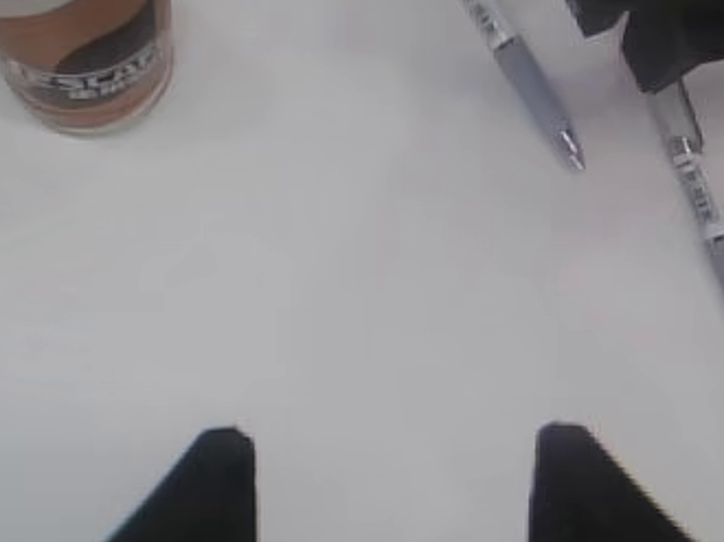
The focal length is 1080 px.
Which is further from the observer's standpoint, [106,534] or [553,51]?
[553,51]

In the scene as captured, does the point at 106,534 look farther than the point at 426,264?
No

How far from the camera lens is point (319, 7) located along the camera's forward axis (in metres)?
0.402

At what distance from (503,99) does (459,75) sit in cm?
1.9

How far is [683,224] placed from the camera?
1.346 ft

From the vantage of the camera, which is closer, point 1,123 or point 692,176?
point 1,123

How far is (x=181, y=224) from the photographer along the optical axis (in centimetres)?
38.2

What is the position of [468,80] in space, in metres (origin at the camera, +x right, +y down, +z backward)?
(0.040, -0.073, -0.406)

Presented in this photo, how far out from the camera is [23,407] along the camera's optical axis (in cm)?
36.4

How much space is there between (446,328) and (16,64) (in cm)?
17.1

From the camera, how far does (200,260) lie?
14.99 inches

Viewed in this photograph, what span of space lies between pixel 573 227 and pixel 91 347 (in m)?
0.180

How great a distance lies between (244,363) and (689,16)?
0.185 m

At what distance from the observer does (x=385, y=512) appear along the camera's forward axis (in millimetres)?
377

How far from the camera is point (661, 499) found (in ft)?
1.290

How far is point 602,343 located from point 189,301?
0.494ft

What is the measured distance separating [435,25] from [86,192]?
14.4 centimetres

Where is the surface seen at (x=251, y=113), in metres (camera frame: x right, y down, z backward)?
(-0.040, -0.058, -0.392)

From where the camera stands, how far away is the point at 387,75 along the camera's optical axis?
1.318 ft

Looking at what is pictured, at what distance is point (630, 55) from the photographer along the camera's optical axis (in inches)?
14.16

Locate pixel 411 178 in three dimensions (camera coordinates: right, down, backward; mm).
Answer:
(18, -34, -397)
